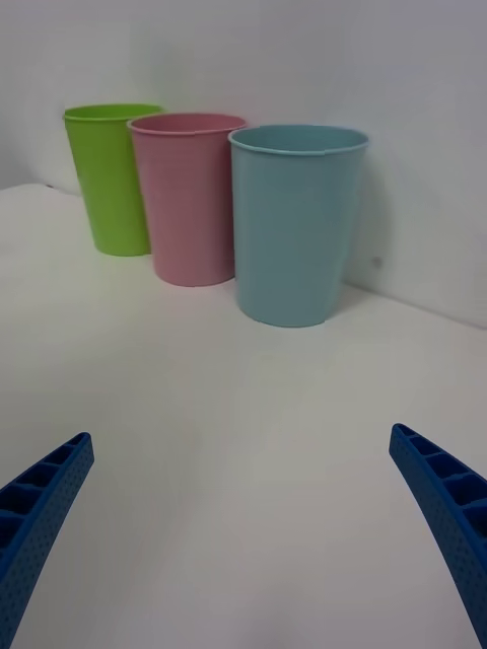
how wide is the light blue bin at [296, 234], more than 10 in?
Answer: nope
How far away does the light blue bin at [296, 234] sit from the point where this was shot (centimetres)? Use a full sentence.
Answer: The light blue bin at [296, 234] has a depth from the camera of 45.5 cm.
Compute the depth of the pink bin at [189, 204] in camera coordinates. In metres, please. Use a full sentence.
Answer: The depth of the pink bin at [189, 204] is 0.541 m.
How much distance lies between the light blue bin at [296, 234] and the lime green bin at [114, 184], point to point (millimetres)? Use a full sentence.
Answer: Measured point to point, the light blue bin at [296, 234] and the lime green bin at [114, 184] are 337 mm apart.
